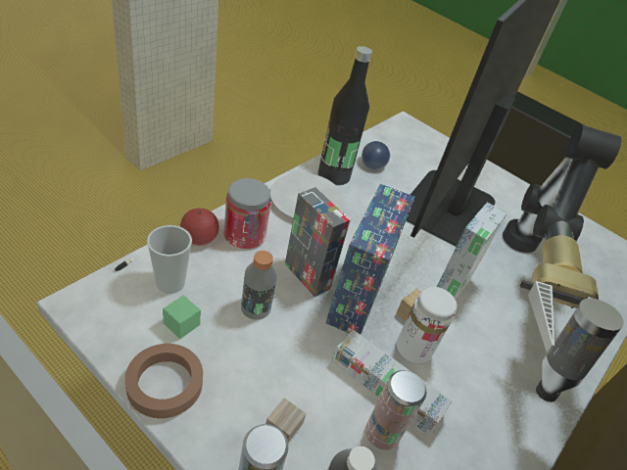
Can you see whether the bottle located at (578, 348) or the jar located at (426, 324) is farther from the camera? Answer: the jar
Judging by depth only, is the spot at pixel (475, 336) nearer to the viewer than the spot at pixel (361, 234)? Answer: no
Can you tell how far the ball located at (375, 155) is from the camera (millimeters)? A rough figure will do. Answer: ~1226mm
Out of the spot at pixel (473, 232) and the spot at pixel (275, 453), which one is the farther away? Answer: the spot at pixel (473, 232)
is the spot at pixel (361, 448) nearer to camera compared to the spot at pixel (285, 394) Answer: yes
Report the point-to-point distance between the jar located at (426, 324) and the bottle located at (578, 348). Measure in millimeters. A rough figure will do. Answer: ~217mm
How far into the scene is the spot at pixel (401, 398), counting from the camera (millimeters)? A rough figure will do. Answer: ~693mm
